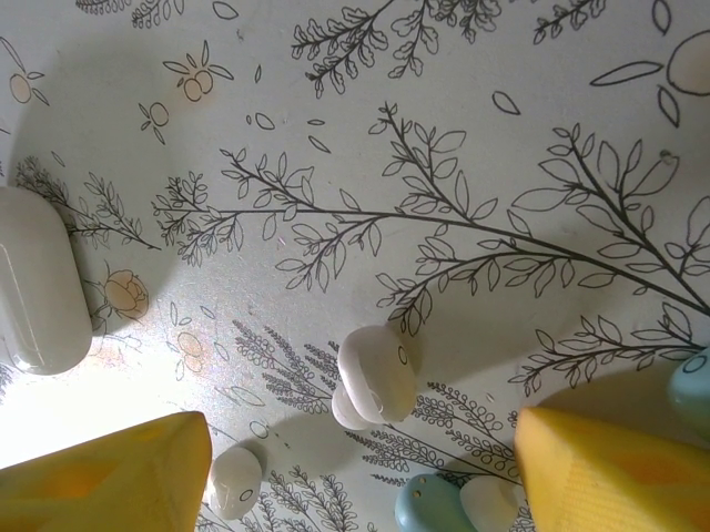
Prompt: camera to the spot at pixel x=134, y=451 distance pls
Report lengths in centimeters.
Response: 7.3 centimeters.

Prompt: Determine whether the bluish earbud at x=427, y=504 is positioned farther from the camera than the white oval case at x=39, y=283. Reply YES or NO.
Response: NO.

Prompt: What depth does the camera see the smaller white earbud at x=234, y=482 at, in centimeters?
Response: 12.1 centimeters.

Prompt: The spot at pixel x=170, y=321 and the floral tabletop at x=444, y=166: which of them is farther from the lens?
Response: The spot at pixel x=170, y=321.

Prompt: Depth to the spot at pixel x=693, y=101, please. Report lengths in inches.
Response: 2.5 inches.

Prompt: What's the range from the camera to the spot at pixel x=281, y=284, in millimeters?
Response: 107 millimeters.

